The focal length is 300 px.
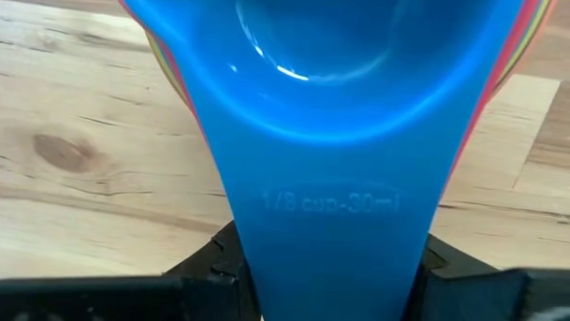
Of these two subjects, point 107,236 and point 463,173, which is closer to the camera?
point 463,173

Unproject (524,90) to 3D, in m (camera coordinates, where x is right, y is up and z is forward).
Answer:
(0.089, 0.026, 0.111)

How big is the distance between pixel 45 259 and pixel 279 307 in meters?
0.17

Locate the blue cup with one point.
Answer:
(331, 94)

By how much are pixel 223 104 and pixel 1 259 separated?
215 millimetres

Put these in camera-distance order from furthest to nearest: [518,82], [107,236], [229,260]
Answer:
1. [107,236]
2. [518,82]
3. [229,260]

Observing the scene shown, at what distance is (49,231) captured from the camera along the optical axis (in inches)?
6.57

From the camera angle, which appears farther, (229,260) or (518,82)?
(518,82)

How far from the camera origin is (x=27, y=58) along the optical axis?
0.13 metres

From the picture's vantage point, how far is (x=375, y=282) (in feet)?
0.22

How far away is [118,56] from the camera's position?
0.13 m

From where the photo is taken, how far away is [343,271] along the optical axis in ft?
0.22

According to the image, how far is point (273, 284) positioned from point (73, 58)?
0.426 ft

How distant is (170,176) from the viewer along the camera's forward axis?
144mm

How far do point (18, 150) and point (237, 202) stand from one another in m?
0.15

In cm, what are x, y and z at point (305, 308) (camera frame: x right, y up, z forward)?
(0.5, -3.6, 7.4)

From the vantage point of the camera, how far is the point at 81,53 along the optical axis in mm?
129

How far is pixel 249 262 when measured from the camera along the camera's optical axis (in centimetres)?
6.7
